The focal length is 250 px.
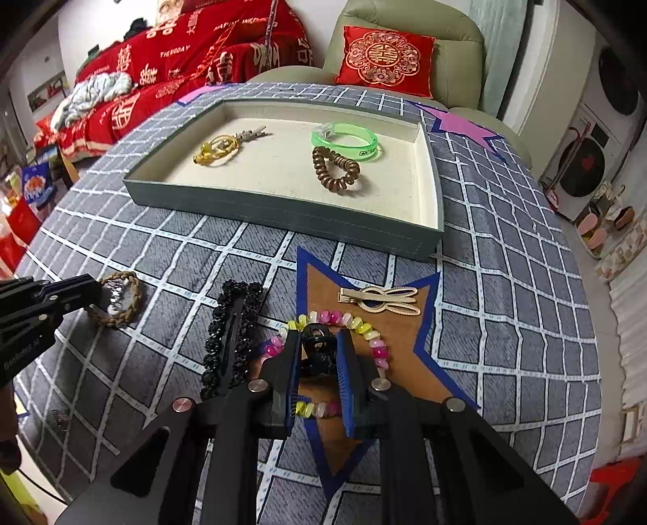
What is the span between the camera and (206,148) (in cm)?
23.8

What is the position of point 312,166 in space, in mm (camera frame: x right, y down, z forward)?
(-5, -109, 231)

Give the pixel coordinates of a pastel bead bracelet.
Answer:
(378,347)

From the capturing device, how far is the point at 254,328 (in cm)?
14.5

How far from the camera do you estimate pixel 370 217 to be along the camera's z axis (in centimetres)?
15.4

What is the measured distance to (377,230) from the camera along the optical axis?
0.535 feet

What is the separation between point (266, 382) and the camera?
0.249ft

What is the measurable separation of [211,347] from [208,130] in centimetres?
29.8

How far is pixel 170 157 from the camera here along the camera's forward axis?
0.763 feet

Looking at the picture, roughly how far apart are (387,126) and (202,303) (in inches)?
11.77

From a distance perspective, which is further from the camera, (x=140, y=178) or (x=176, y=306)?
(x=140, y=178)

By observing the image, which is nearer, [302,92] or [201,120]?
[201,120]

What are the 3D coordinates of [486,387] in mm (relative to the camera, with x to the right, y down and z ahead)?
(114, 75, 126)

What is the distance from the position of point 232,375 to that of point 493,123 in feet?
3.244

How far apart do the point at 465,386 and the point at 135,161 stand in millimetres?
445

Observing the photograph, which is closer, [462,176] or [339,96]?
[462,176]

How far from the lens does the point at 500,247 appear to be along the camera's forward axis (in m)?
0.192

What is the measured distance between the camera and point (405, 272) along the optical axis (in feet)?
0.565
